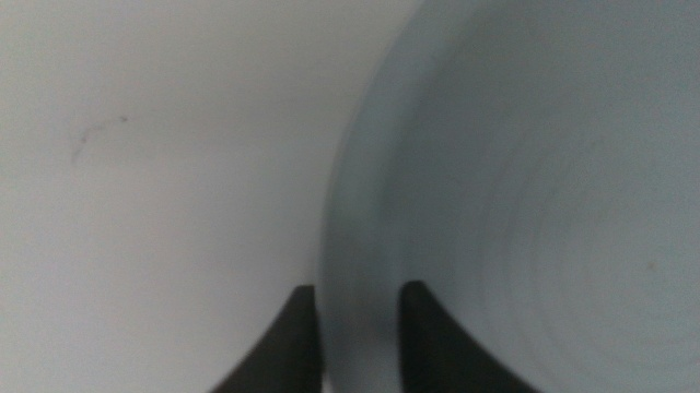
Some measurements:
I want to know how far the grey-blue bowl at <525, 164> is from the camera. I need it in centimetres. 12.6 cm.
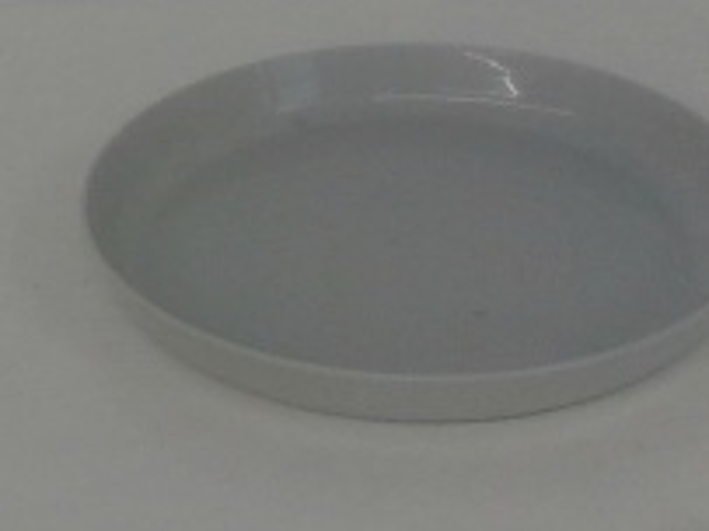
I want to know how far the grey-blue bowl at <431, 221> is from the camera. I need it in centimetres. 47.3 cm.
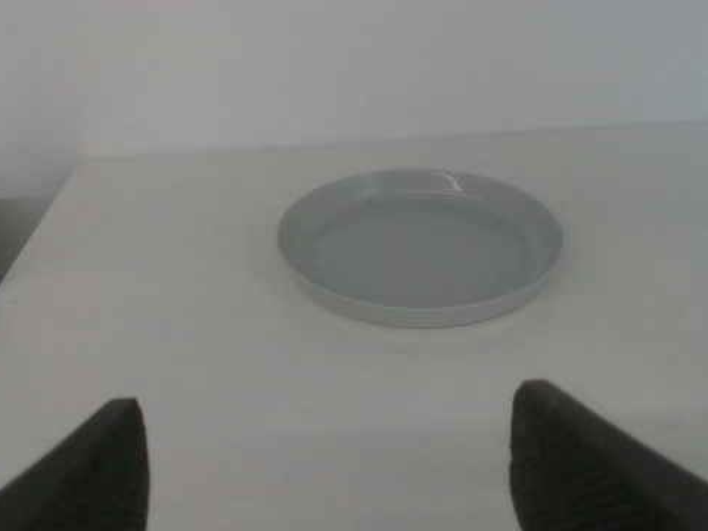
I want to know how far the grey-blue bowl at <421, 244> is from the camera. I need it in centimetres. 46.9 cm.
